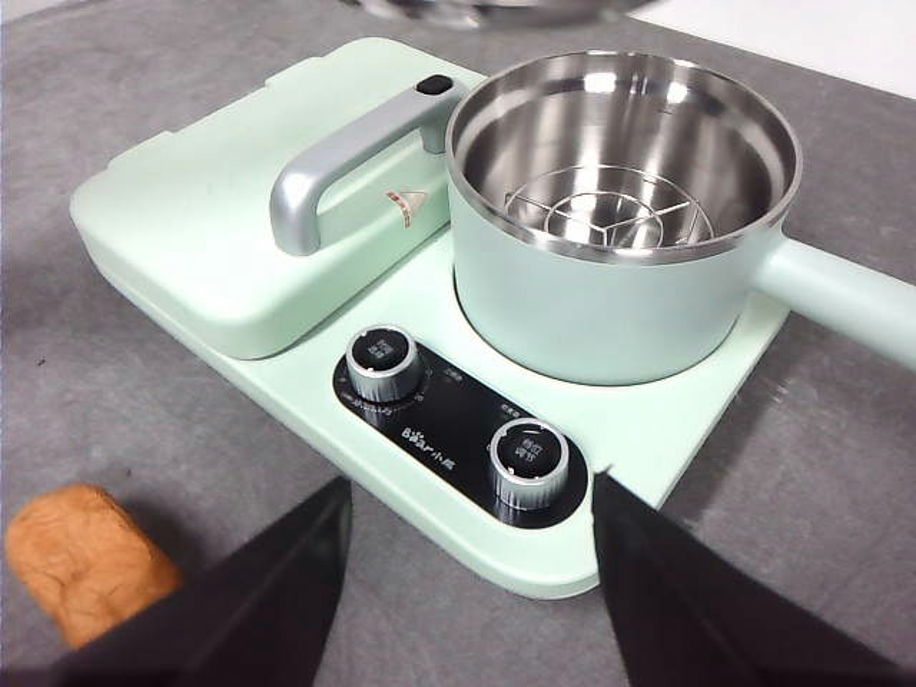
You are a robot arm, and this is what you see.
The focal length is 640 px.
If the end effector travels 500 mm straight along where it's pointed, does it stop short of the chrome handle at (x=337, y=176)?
Nope.
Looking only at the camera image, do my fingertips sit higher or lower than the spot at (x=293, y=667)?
Higher.
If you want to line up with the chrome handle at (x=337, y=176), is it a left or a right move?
Left.
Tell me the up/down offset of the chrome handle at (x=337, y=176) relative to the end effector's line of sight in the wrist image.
Up 34 mm.
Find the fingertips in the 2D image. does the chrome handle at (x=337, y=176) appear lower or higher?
Higher.
